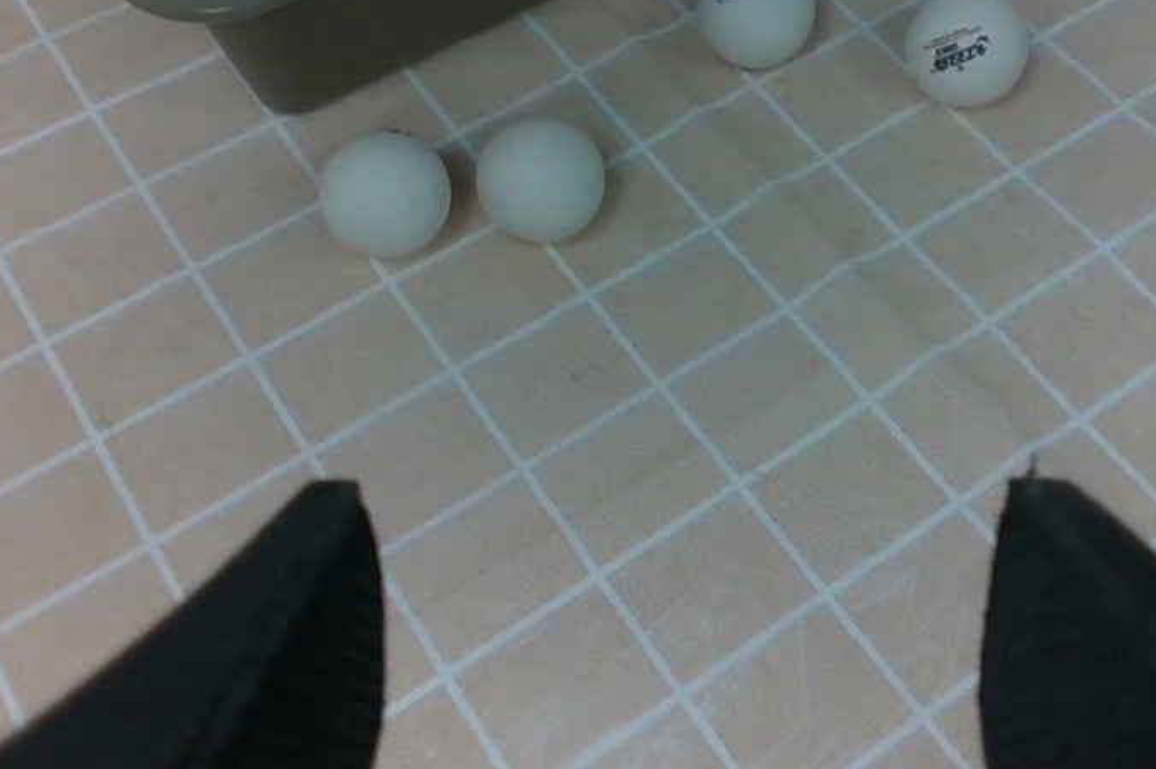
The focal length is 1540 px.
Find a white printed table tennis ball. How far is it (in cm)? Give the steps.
Pixel: (380, 185)
Edge pixels: (318, 194), (450, 194)
Apparent size = 450 − 318 = 132 px
True size ≈ 3.9 cm
Distance = focal length × true size / apparent size = 1540 × 3.9 / 132 = 45.5 cm
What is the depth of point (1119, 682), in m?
0.090
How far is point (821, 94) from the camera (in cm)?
52.6
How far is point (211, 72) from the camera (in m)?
0.533
